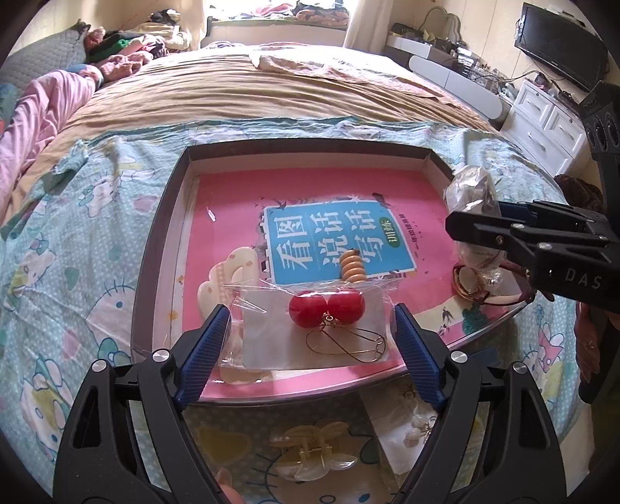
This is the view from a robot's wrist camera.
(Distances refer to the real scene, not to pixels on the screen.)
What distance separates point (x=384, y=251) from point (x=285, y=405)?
14.4 cm
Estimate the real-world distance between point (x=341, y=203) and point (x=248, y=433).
20.5 cm
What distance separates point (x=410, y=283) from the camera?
18.1 cm
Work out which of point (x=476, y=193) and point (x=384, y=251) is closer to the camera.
point (x=476, y=193)
